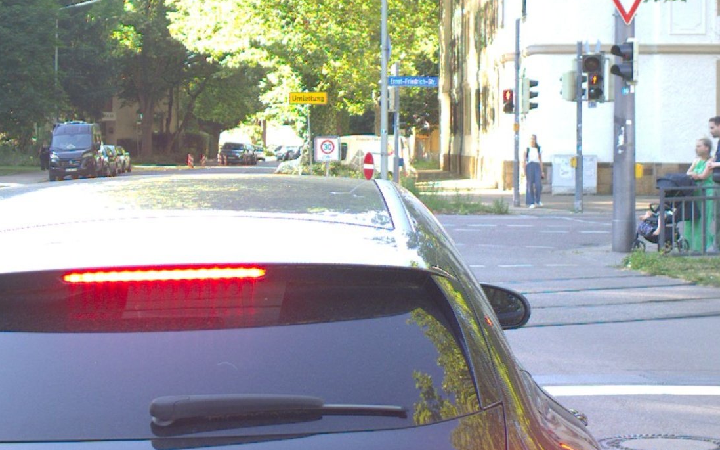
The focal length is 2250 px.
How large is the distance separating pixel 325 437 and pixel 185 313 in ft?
1.48

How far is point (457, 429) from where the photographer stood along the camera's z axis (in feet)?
12.8

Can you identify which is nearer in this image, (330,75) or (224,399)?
(224,399)

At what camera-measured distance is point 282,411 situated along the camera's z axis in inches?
151

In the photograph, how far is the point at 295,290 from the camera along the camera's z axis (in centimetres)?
417

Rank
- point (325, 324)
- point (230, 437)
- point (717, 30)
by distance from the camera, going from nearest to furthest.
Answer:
point (230, 437)
point (325, 324)
point (717, 30)

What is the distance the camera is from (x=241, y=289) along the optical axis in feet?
13.6

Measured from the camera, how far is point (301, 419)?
12.5 ft

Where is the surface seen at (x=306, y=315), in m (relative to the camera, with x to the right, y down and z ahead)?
(-0.10, 0.16, 4.08)

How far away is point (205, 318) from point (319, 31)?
60.4 meters

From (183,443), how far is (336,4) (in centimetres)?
7153

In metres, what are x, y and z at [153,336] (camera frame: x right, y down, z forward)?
(-0.37, 0.20, 4.04)

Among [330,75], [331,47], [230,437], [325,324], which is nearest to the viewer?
[230,437]

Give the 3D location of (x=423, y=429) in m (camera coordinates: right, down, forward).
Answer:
(0.11, 0.35, 3.91)

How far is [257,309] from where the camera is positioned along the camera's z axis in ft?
13.4

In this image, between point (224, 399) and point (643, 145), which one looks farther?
point (643, 145)

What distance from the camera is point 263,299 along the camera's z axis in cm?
421

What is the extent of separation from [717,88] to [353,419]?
55.5 metres

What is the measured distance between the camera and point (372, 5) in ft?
220

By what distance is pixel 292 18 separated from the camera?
7482 centimetres

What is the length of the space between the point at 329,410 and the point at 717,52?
182 ft

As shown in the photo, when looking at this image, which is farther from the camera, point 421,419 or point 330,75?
point 330,75

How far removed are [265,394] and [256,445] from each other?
0.10m
